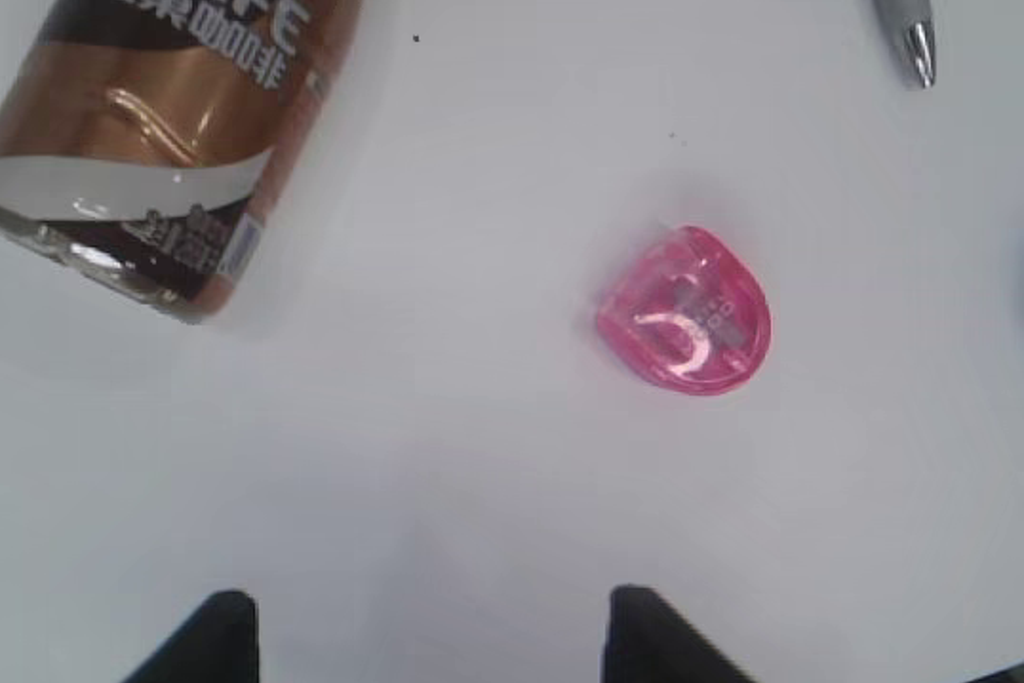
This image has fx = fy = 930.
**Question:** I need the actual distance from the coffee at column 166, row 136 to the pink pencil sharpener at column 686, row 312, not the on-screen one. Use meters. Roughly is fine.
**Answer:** Somewhere around 0.13 m.

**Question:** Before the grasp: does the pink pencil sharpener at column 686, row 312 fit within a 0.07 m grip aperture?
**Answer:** yes

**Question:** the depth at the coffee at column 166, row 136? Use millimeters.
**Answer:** Approximately 179 mm.

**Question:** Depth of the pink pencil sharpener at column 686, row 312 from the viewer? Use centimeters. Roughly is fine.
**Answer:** Estimated at 24 cm.

